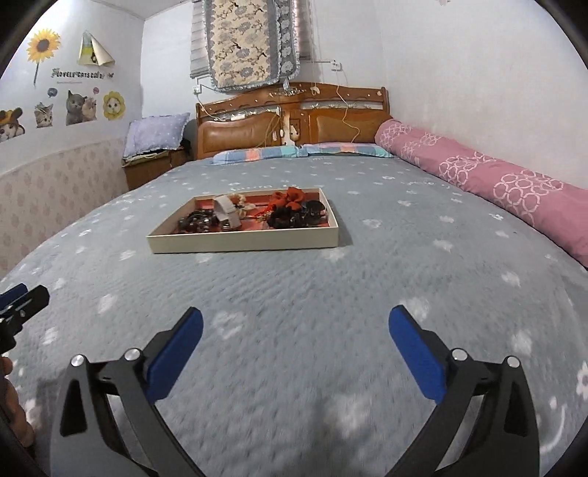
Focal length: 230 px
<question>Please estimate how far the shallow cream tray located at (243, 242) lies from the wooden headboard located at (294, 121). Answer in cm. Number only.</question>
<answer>173.1</answer>
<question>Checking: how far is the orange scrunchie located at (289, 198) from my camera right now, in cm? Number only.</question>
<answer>48.2</answer>
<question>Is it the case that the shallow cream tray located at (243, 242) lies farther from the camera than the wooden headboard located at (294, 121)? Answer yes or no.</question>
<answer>no</answer>
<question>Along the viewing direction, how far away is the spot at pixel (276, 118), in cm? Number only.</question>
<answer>173.8</answer>
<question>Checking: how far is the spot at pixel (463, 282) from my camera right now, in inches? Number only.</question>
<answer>9.2</answer>
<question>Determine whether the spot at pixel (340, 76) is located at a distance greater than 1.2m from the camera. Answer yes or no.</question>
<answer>yes</answer>
